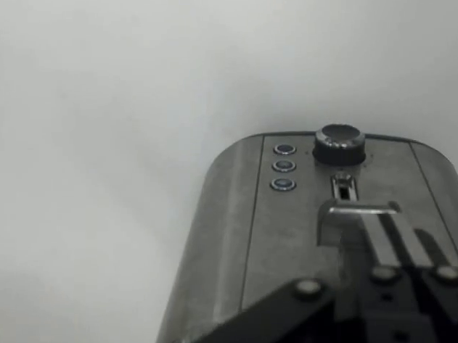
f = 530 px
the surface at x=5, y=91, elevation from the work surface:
0.000 metres
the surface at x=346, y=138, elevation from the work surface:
0.055 metres
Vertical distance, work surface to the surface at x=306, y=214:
0.109 metres
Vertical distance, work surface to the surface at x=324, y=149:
0.060 metres
